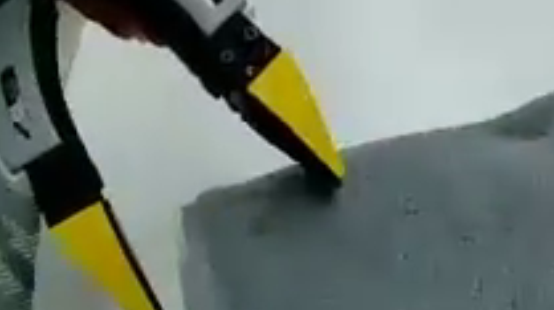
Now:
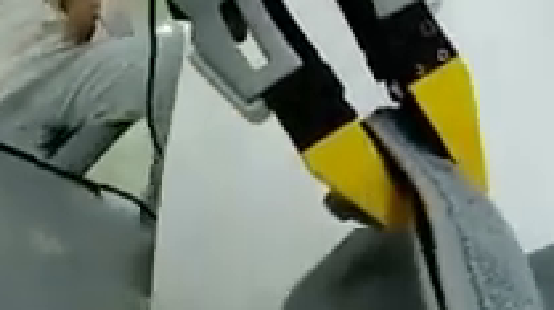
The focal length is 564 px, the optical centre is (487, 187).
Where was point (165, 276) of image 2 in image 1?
hidden
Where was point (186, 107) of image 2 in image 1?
[87, 62]
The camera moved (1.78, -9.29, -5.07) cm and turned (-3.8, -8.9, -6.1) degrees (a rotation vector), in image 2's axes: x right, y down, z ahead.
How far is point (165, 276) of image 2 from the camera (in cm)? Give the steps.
In image 1: hidden, so can't triangulate
Estimated depth ~ 34.2 cm
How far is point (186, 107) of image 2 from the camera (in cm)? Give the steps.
In image 1: (87, 62)
Lens distortion: too large to triangulate
Estimated depth ~ 48.4 cm
